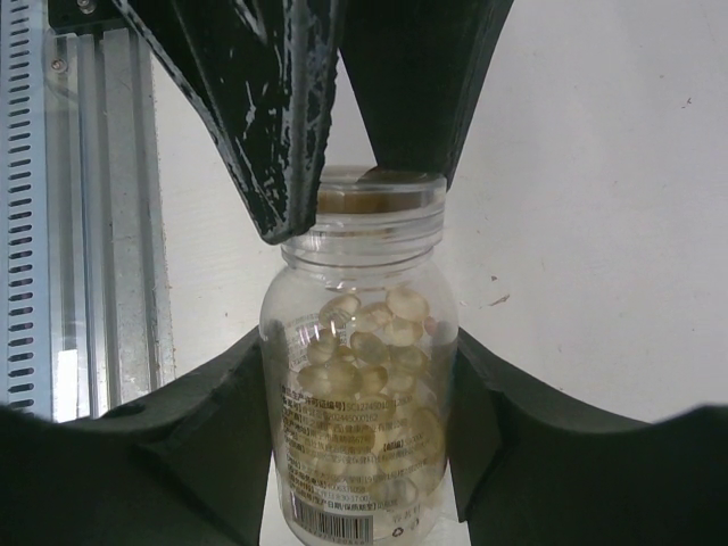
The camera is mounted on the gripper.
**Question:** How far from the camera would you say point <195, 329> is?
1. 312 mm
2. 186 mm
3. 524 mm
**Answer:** 1.

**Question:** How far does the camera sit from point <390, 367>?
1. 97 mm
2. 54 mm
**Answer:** 1.

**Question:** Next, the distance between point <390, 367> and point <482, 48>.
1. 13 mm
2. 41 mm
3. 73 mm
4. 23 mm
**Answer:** 3.

